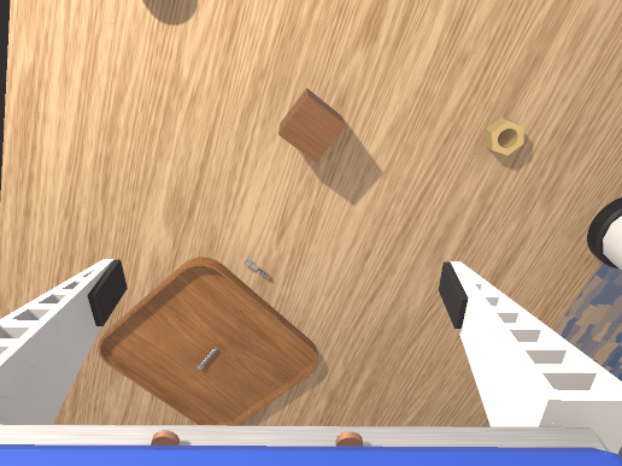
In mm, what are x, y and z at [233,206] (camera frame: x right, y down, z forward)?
(-87, -30, 487)

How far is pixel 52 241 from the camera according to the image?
49.9cm

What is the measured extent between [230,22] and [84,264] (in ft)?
1.05

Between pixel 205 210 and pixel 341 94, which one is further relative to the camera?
pixel 205 210

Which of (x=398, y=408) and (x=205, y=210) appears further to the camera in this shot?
(x=398, y=408)

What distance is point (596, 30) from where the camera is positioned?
1.364 feet

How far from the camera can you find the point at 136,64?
0.42 m

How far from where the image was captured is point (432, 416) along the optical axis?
0.65 meters

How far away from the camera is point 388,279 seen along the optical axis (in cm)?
53.8

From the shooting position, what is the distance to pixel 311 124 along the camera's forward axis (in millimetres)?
403

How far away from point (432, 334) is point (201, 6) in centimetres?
46.5

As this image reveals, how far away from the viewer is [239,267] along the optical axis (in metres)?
0.52

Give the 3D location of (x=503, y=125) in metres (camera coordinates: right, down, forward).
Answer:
(0.194, -0.108, 0.438)

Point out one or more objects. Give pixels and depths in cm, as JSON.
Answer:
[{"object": "block", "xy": [311, 125], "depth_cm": 40.4}, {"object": "nut", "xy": [511, 140], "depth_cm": 45.5}, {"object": "bolt", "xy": [256, 267], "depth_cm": 51.6}, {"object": "tray", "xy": [191, 332], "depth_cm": 56.1}]

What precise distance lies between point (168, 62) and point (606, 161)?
0.47m

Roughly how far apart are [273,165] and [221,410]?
1.213 ft

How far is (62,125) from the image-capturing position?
44.1 cm

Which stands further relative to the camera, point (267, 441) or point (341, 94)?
point (341, 94)
